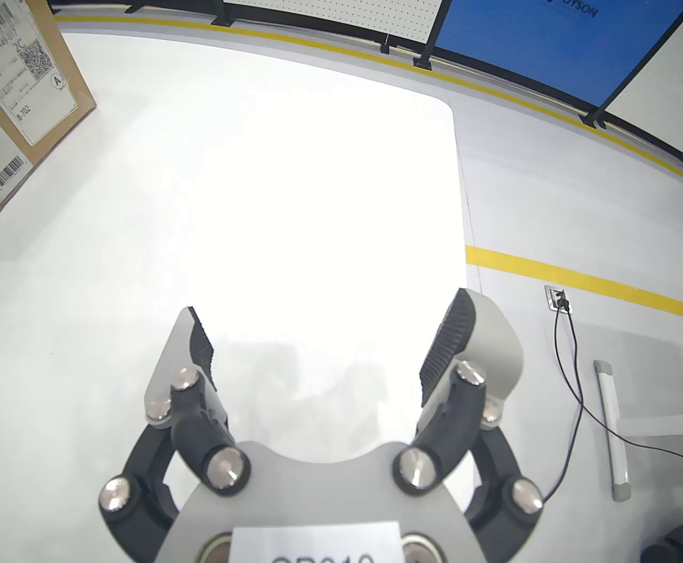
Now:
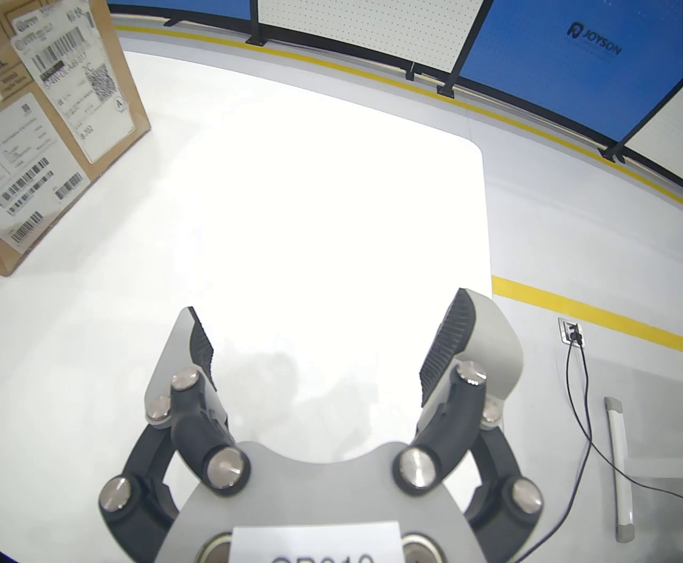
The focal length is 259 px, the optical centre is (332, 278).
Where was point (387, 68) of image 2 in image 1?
[361, 42]
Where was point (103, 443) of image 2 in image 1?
[54, 435]
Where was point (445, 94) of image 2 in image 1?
[422, 66]
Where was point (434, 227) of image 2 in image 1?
[405, 189]
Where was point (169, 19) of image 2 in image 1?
[131, 6]
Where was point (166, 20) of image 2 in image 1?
[127, 7]
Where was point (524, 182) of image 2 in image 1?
[506, 152]
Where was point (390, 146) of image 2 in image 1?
[356, 109]
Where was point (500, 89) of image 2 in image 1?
[478, 59]
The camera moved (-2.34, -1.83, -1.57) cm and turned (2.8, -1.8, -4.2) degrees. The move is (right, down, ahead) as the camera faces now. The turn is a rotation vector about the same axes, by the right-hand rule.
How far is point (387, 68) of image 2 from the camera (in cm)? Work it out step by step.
Same point in image 1: (361, 42)
Lens distortion: too large to triangulate
Depth by eye ≈ 190.7 cm
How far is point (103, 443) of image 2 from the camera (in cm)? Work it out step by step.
Same point in image 1: (54, 435)
Lens distortion: too large to triangulate
Depth by eye ≈ 16.9 cm
